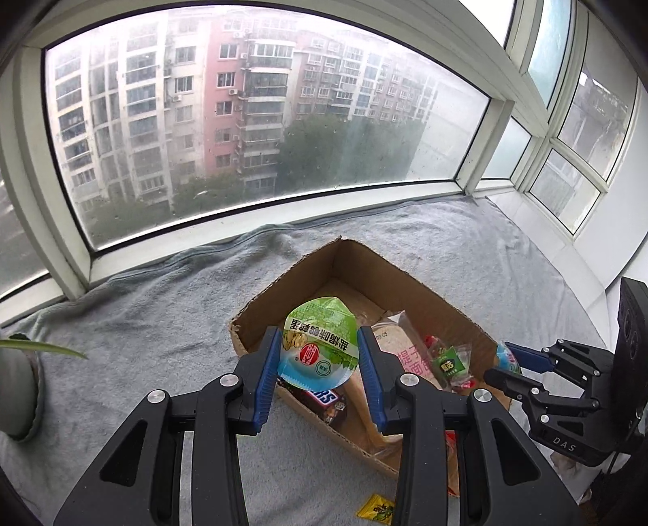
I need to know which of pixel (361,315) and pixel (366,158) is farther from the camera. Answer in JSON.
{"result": "pixel (366,158)"}
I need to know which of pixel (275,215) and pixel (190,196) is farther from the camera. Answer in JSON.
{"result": "pixel (275,215)"}
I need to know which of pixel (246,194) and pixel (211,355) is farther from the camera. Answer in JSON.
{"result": "pixel (246,194)"}
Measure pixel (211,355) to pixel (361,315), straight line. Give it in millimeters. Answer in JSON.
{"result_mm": 172}
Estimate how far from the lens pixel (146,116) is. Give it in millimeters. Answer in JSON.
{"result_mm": 180}
